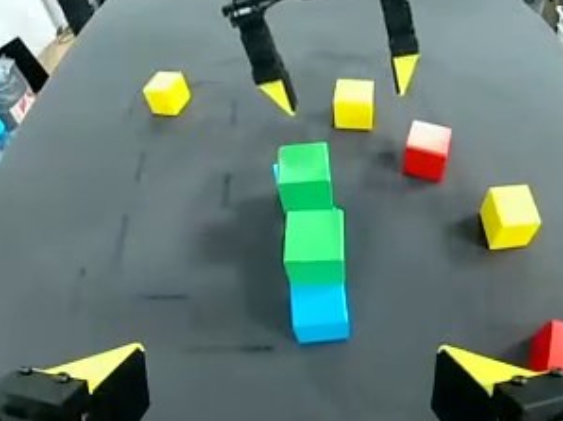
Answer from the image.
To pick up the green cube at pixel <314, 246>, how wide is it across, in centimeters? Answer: about 2.9 centimeters
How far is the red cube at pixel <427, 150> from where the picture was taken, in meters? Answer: about 0.260 meters
